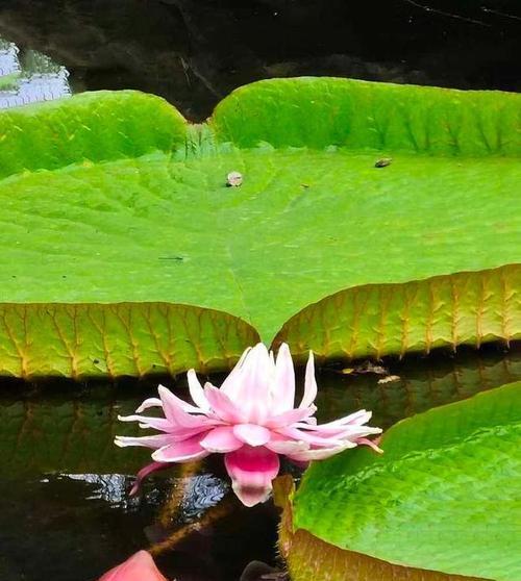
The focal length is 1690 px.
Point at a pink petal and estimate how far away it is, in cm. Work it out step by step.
Position in the image: (255, 384)
Edge pixels: (251, 422), (261, 343)
Span in pixels = √((261 − 251)² + (422 − 343)²) = 80 px
Actual span ≈ 8.0 cm
Depth = focal length × actual span / span in pixels = 1690 × 8.0 / 80 = 169.0 cm
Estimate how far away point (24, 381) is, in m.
2.178
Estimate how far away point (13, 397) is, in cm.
215.7
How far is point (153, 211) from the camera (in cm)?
249.0
